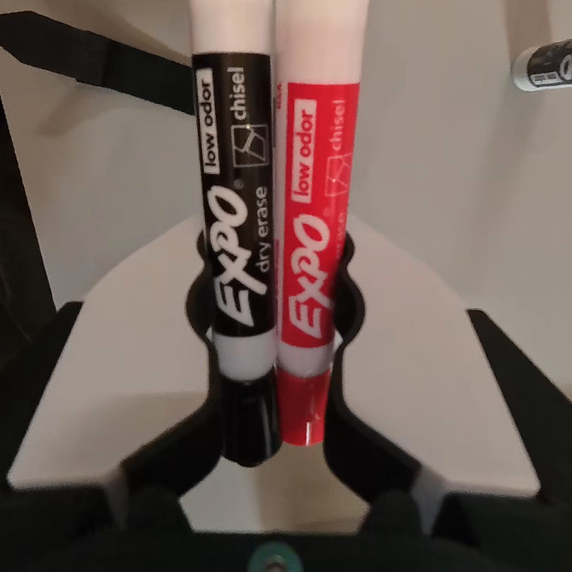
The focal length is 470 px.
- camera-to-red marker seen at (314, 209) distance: 4.1 inches
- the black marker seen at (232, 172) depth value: 4.0 inches
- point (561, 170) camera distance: 8.8 inches
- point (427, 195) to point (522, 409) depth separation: 6.1 inches
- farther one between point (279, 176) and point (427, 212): point (427, 212)
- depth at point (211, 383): 3.1 inches
